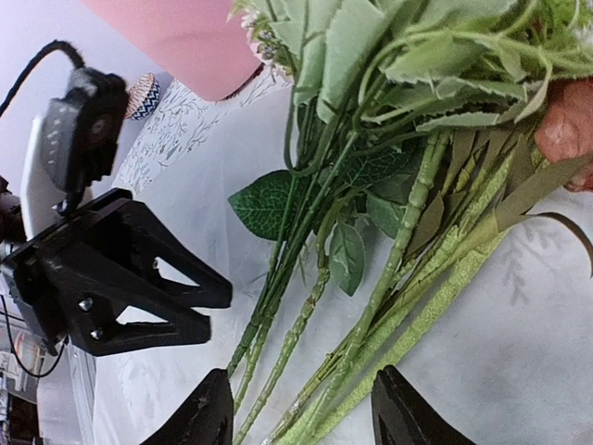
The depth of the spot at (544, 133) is 7.8 centimetres.
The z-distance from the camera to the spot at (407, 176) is 12.8 centimetres.
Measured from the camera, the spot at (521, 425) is 7.9 centimetres away.
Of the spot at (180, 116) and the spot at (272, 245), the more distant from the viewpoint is the spot at (180, 116).
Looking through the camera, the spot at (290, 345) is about 14.6 centimetres away.
